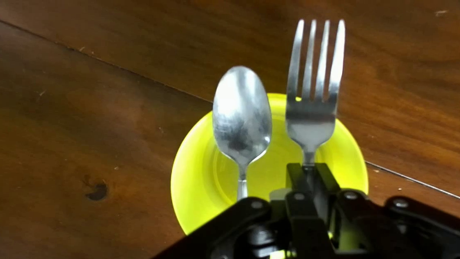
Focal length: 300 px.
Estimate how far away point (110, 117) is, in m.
0.22
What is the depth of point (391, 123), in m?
0.22
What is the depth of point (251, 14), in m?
0.20
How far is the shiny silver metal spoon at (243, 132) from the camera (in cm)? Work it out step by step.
Actual size ≈ 3.2 cm
Edges: (213, 134), (271, 131)
Apparent size = sqrt((271 - 213)^2 + (134 - 131)^2) = 58 px
Distance = focal length * actual size / apparent size = 300 * 3.2 / 58 = 16.6 cm
